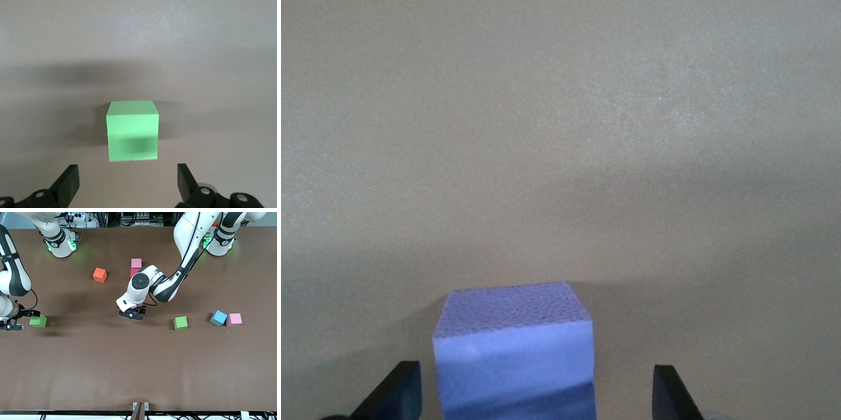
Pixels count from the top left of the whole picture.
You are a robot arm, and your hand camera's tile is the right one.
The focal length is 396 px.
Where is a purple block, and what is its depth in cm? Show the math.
Position in the image: (515, 386)
Edges: (438, 388), (594, 374)
Apparent size = √((594 − 438)² + (388 − 374)²) = 157 px
Physical size ≈ 5.6 cm
Distance from the camera = focal length × physical size / apparent size = 396 × 5.6 / 157 = 14.1 cm
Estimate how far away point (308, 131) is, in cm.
17.5
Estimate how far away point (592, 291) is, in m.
0.206
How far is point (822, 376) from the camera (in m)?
0.237
